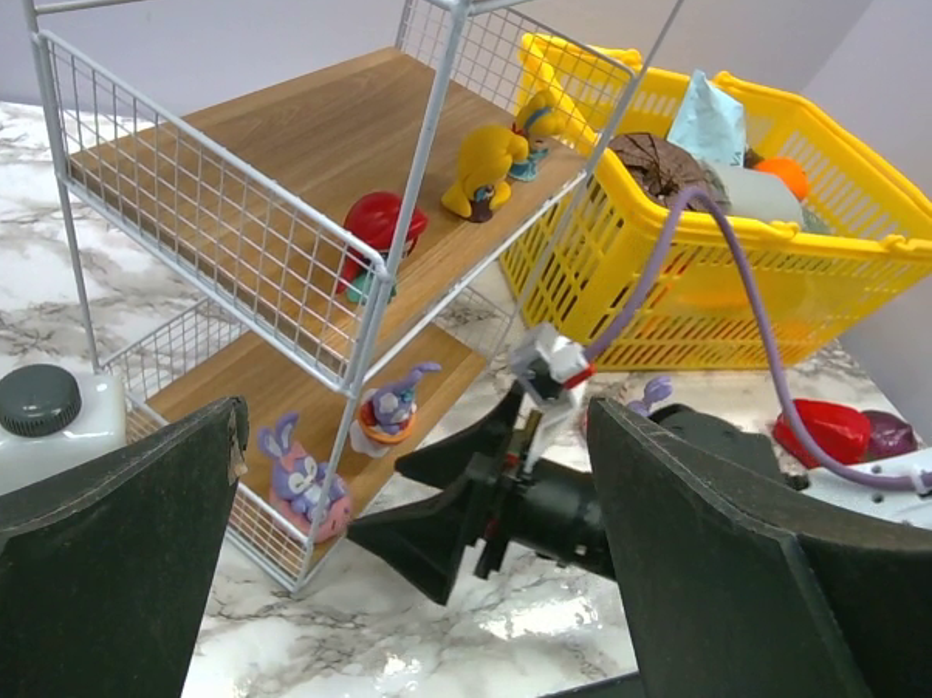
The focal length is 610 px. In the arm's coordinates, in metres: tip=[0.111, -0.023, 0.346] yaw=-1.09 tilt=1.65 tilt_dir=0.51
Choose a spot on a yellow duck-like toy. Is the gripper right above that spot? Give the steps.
Yellow duck-like toy: pixel (489, 152)
Going straight down, the gripper lands: below the image
Error right in the image ≈ 0.044 m
Error up in the image ≈ 0.213 m
Image right, in the arm's axes = (cos(yaw), sin(yaw)) = (cos(-1.09), sin(-1.09)) = (0.462, -0.887)
Image up, in the arm's axes = (-sin(yaw), cos(yaw)) = (0.887, 0.462)
Move = error right * image right + error up * image up = 0.044 * (0.462, -0.887) + 0.213 * (0.887, 0.462) = (0.209, 0.059) m
Target = tip + move = (0.111, -0.023) + (0.209, 0.059) = (0.320, 0.036) m
Length of the move = sqrt(0.209^2 + 0.059^2) = 0.217 m
Lined up (within 0.02 m)? 0.217 >= 0.02, so no
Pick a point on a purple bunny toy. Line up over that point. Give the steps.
Purple bunny toy: pixel (298, 474)
Going straight down, the gripper lands: below the image
Error right in the image ≈ -0.020 m
Error up in the image ≈ 0.140 m
Image right, in the arm's axes = (cos(yaw), sin(yaw)) = (cos(-1.09), sin(-1.09)) = (0.462, -0.887)
Image up, in the arm's axes = (-sin(yaw), cos(yaw)) = (0.887, 0.462)
Move = error right * image right + error up * image up = -0.020 * (0.462, -0.887) + 0.140 * (0.887, 0.462) = (0.115, 0.082) m
Target = tip + move = (0.111, -0.023) + (0.115, 0.082) = (0.226, 0.059) m
Length of the move = sqrt(0.115^2 + 0.082^2) = 0.141 m
Lined up to begin with (within 0.02 m)? 0.141 >= 0.02, so no
